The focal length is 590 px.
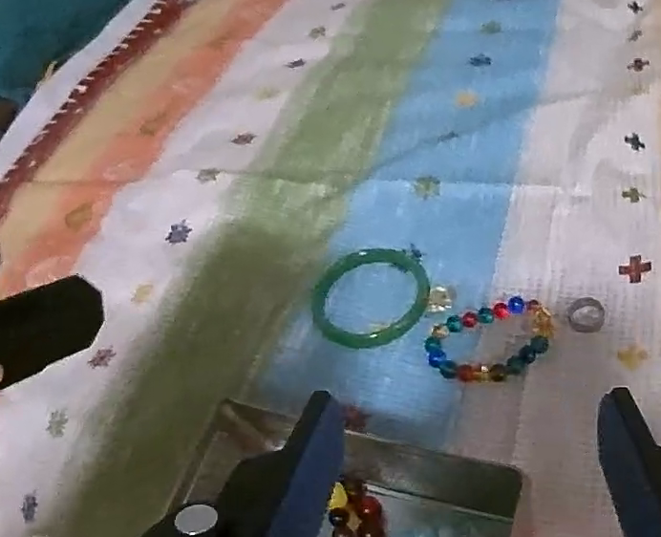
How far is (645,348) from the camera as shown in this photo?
277 millimetres

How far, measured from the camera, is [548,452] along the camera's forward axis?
0.26 meters

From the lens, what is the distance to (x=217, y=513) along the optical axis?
8.6 centimetres

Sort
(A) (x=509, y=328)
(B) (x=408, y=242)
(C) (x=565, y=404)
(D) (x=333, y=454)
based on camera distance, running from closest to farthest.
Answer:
(D) (x=333, y=454) < (C) (x=565, y=404) < (A) (x=509, y=328) < (B) (x=408, y=242)

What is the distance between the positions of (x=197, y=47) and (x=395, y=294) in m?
0.49

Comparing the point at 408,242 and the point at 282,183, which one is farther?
the point at 282,183

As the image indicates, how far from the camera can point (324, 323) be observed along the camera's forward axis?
0.36 meters

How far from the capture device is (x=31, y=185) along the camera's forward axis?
593 mm

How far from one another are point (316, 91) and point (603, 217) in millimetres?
299

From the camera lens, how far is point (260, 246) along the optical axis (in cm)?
42.1

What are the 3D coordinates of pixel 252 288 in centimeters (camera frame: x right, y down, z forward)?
(-5.3, 1.3, 39.6)

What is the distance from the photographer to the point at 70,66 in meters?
0.74

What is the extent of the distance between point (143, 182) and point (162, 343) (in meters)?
0.19

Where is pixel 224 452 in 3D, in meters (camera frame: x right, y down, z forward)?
(-0.052, 0.083, 0.261)

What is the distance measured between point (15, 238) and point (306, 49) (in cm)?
35.7

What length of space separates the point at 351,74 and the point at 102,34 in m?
0.47

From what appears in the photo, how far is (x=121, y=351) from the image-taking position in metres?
0.39

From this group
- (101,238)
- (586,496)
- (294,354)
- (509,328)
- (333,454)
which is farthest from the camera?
(101,238)

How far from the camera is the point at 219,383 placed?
34.9 cm

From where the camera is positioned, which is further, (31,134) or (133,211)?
(31,134)

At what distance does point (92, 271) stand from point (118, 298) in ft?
0.16

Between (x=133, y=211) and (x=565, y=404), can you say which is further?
(x=133, y=211)

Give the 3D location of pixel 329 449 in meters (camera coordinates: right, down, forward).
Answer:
(-0.001, 0.035, 0.110)
